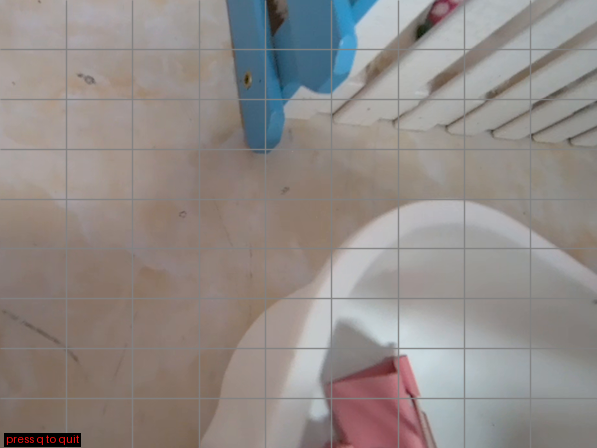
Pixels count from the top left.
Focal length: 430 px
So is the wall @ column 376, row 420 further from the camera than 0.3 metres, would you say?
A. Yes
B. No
B
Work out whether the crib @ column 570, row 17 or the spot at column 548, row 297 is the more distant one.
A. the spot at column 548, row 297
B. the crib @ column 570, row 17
B
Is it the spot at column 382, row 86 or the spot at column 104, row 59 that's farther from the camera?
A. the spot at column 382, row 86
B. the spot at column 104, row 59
A
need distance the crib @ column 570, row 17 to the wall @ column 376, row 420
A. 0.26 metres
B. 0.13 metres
B
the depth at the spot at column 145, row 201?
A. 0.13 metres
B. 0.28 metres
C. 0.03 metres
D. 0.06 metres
A
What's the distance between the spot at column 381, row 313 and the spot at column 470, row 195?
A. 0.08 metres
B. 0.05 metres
A
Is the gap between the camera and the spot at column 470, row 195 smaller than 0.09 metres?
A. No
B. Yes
A
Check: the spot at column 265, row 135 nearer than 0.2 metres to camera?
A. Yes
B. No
A
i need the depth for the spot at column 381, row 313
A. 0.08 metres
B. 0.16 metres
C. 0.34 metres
B
